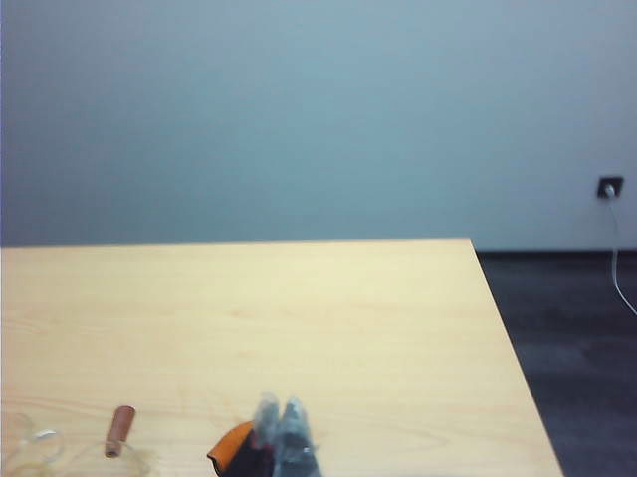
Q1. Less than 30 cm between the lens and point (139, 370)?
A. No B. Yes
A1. A.

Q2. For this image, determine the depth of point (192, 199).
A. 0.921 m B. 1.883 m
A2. B.

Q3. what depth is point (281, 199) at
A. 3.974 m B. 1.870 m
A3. B.

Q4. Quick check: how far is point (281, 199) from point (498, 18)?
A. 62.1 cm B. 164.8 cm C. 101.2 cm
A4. C.

